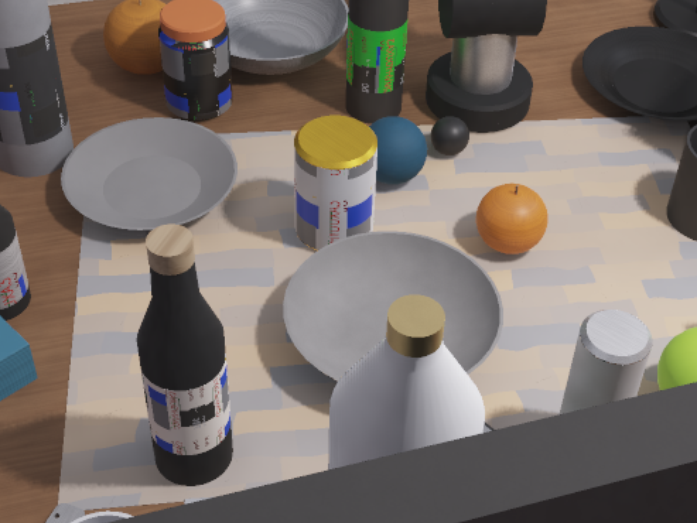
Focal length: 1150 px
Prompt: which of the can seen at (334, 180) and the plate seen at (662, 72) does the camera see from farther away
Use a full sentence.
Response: Between the can seen at (334, 180) and the plate seen at (662, 72), the more distant from the lens is the plate.

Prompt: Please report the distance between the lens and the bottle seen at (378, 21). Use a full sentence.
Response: The estimated depth of the bottle seen at (378, 21) from the camera is 44 in.

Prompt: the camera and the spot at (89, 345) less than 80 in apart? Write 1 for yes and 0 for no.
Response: 1

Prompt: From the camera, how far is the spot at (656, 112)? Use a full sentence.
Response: The spot at (656, 112) lies at roughly 48 in from the camera.

